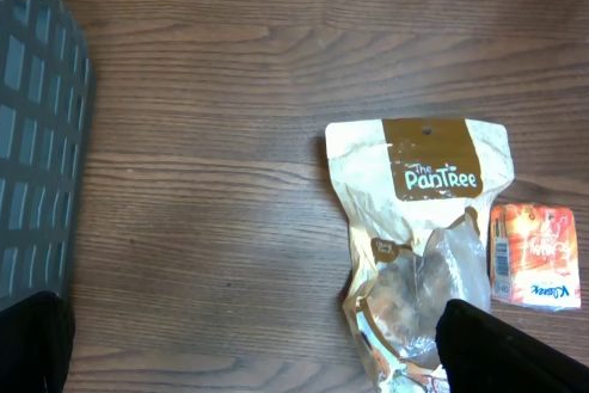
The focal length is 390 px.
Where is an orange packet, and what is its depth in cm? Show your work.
Location: (534, 250)
Edges: (533, 206), (536, 306)
Apparent size = √((536 - 533)² + (306 - 206)²) = 100 px
True size ≈ 7.5 cm
Distance from the camera = focal length · true size / apparent size = 390 · 7.5 / 100 = 29.2 cm
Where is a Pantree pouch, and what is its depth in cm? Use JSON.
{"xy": [421, 171], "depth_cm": 28.1}
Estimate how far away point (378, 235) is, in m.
0.299
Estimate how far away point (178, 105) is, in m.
0.340
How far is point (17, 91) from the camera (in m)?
0.207
